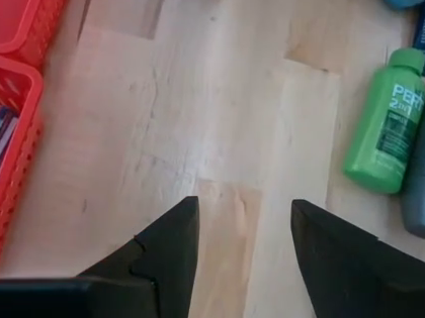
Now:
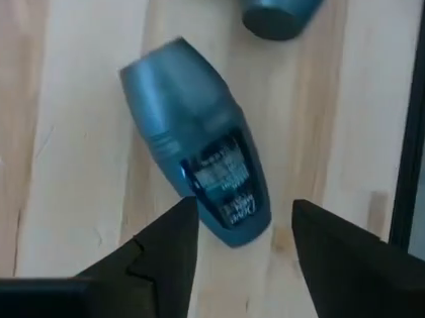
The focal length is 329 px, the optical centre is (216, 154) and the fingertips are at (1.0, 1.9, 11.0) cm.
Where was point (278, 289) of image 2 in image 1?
out of view
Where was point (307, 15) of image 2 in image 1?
out of view
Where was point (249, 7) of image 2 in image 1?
[414, 223]
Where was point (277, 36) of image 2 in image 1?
out of view
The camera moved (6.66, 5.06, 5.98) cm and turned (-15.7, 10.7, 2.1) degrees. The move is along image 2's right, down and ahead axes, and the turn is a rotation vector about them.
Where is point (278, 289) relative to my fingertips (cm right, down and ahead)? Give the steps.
In image 1: out of view, so can't triangulate
Depth: about 20.5 cm
Right of the camera = (x - centre x) * depth / focal length = (278 - 216) * 20.5 / 329 = 3.9 cm
Down from the camera = (y - centre y) * depth / focal length = (289 - 154) * 20.5 / 329 = 8.4 cm
Offset = (right, down, depth) - fingertips = (3.9, 8.4, 20.5) - (1.0, 1.9, 11.0) = (2.9, 6.5, 9.5) cm
Between the fingers? no
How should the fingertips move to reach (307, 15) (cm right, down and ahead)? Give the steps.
In image 1: out of view, so can't triangulate
Depth: about 15.0 cm
Right of the camera = (x - centre x) * depth / focal length = (307 - 216) * 15.0 / 329 = 4.1 cm
Down from the camera = (y - centre y) * depth / focal length = (15 - 154) * 15.0 / 329 = -6.3 cm
Offset = (right, down, depth) - fingertips = (4.1, -6.3, 15.0) - (1.0, 1.9, 11.0) = (3.1, -8.2, 4.0) cm
Between the fingers? no
